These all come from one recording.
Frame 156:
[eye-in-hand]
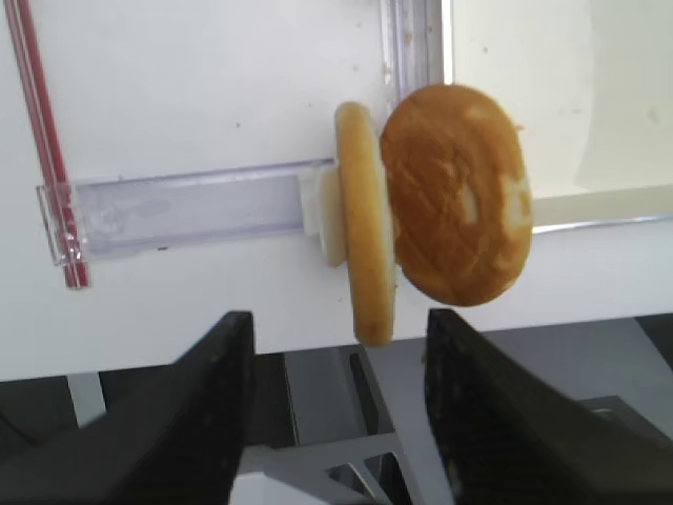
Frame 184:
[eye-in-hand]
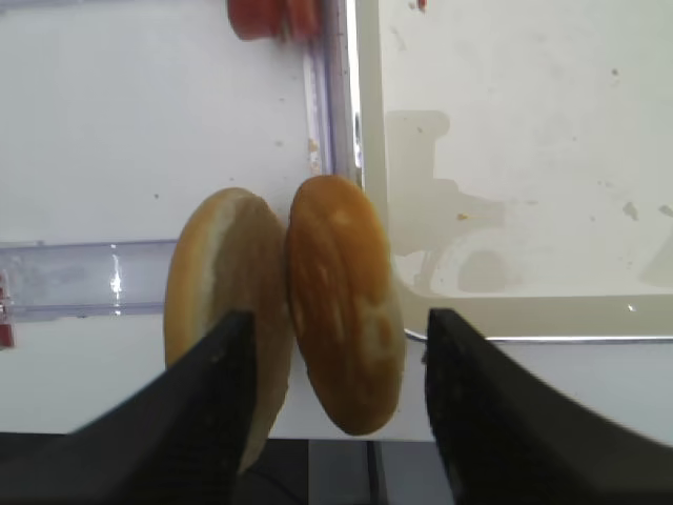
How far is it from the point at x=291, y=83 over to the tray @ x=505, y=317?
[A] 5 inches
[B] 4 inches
[A] 5 inches
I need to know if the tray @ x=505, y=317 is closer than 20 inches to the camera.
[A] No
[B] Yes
[B] Yes
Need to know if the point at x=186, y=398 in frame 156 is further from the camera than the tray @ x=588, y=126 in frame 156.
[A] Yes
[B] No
[B] No
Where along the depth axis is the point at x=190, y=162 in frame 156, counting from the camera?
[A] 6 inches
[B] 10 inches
[B] 10 inches
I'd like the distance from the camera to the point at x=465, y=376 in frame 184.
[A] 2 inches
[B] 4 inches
[B] 4 inches
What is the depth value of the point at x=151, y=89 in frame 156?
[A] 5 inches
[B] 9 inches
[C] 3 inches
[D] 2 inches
[B] 9 inches
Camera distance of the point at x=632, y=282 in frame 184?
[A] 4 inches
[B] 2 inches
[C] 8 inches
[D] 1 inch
[C] 8 inches
